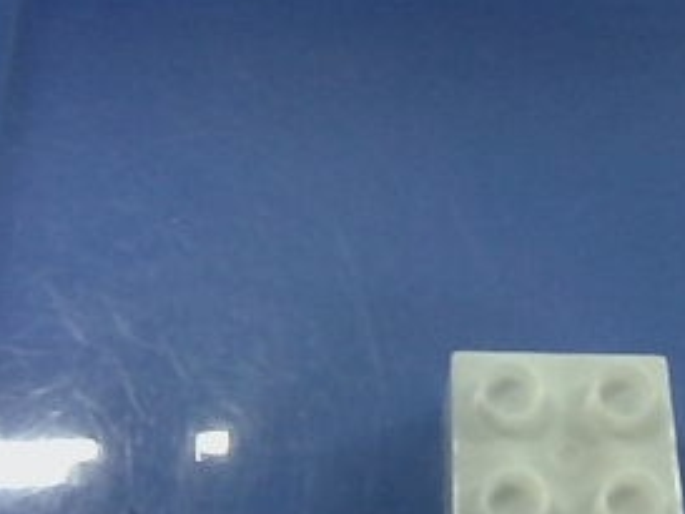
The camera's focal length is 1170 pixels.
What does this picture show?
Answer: A pale, whitish toy building brick with studs sits at the lower right on a shiny, scratched blue surface with bright reflections at the lower left.
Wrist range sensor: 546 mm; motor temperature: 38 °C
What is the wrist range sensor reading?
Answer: 546 mm
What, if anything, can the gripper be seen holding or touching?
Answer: Nothing that can be seen
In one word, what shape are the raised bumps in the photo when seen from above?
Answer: Round
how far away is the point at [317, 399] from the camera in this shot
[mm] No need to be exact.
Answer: 186
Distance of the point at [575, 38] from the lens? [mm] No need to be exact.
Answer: 225
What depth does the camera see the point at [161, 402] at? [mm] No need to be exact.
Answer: 186
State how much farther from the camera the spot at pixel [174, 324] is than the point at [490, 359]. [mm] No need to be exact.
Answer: 27
